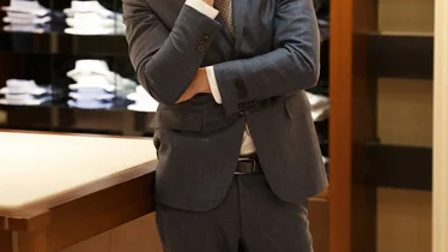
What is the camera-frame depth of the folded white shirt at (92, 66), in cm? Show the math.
Edge pixels: (69, 71), (109, 72)
Actual size across the line of sight ~ 21.5 cm
Size in pixels = sqrt((109 - 69)**2 + (72 - 71)**2) = 40 px
Focal length ~ 1060 px
Distance = focal length * actual size / size in pixels = 1060 * 21.5 / 40 = 569.8 cm
